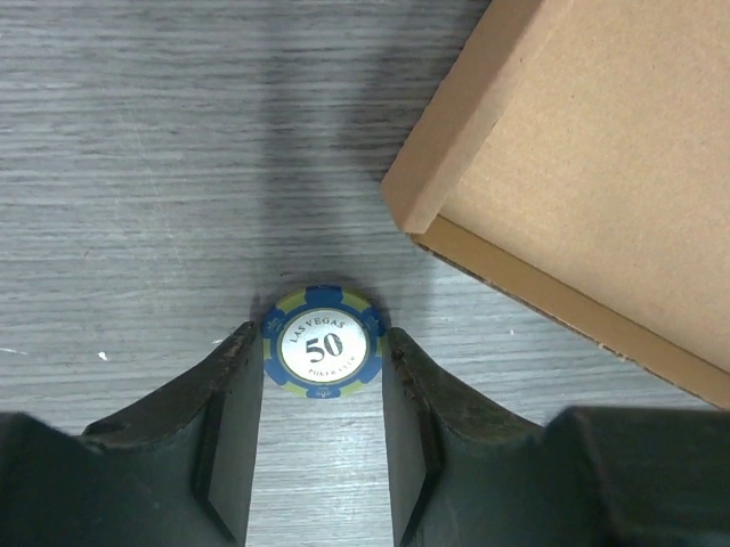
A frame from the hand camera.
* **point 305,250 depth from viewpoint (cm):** 14
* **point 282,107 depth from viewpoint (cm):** 12
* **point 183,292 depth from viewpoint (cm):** 14
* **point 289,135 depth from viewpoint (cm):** 12
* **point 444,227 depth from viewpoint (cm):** 13
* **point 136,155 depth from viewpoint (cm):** 12
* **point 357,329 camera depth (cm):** 15
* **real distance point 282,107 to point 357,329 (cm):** 7
